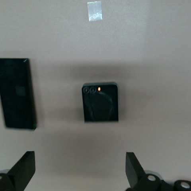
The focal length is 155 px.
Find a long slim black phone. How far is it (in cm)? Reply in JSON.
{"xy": [15, 93], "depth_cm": 32.3}
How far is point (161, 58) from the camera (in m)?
0.285
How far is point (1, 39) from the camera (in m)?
0.296
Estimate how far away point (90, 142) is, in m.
0.360
